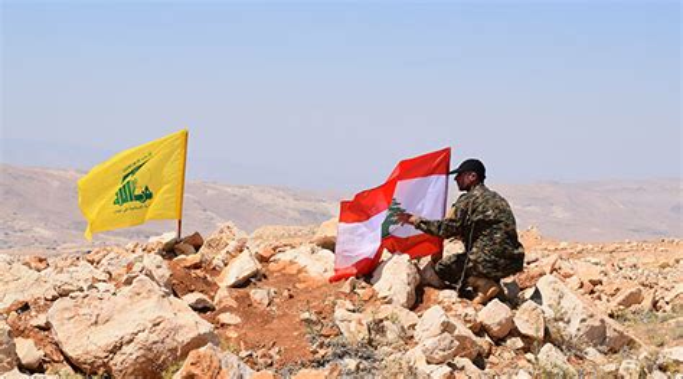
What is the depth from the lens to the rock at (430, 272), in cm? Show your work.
Edge pixels: (426, 261), (439, 287)
Real size across the line of sight ≈ 31.6 cm
Apparent size = √((439 − 426)² + (287 − 261)²) = 29 px
Focal length ≈ 880 px
Depth = focal length × real size / apparent size = 880 × 31.6 / 29 = 958.9 cm
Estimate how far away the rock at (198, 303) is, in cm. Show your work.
Edge pixels: (181, 298), (214, 308)
Real size across the line of sight ≈ 34.6 cm
Apparent size = √((214 − 181)² + (308 − 298)²) = 34 px
Depth = focal length × real size / apparent size = 880 × 34.6 / 34 = 895.5 cm
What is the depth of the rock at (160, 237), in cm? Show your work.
Edge pixels: (148, 241), (176, 233)
Real size across the line of sight ≈ 37.2 cm
Apparent size = √((176 − 148)² + (241 − 233)²) = 29 px
Depth = focal length × real size / apparent size = 880 × 37.2 / 29 = 1128.8 cm
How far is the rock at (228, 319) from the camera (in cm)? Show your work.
Edge pixels: (215, 318), (241, 318)
Real size across the line of sight ≈ 24.6 cm
Apparent size = 241 − 215 = 26 px
Depth = focal length × real size / apparent size = 880 × 24.6 / 26 = 832.6 cm
